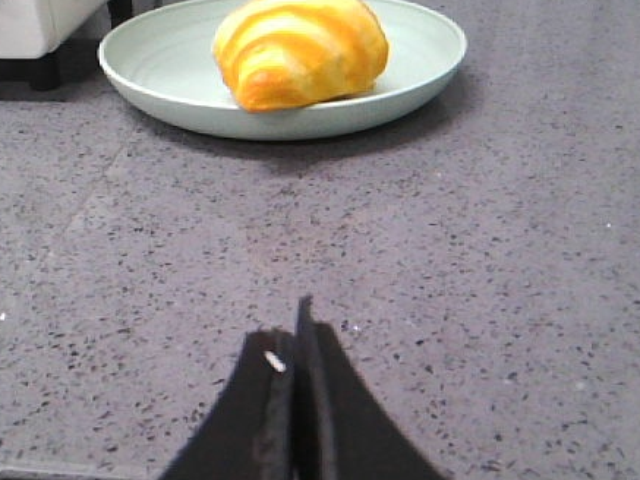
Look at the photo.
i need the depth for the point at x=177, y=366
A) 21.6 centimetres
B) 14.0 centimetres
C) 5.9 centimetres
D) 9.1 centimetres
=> A
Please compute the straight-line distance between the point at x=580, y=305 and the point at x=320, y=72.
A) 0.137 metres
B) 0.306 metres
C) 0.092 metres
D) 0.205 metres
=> A
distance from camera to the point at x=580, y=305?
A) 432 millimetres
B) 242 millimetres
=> B
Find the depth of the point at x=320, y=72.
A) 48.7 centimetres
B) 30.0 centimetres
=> B
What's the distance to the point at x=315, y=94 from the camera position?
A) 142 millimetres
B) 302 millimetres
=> B
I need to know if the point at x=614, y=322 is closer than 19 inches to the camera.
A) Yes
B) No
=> A
